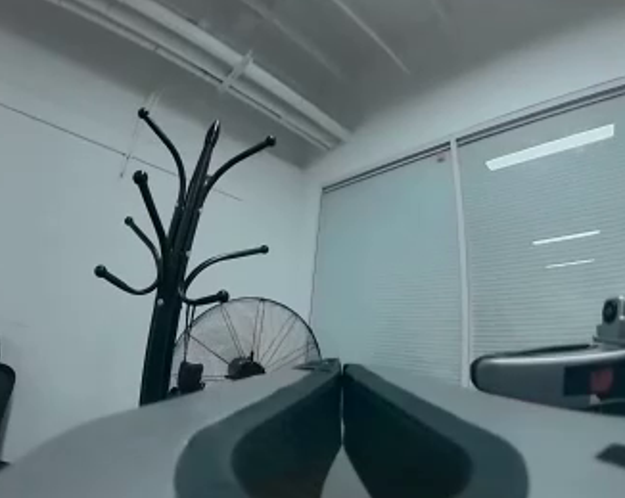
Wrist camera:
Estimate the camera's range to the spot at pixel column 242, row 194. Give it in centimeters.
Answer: 213.3 cm
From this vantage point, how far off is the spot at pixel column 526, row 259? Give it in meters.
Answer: 1.074 m
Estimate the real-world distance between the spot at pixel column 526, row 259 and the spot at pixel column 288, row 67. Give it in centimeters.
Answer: 227.6 cm
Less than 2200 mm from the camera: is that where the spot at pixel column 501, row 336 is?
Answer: yes
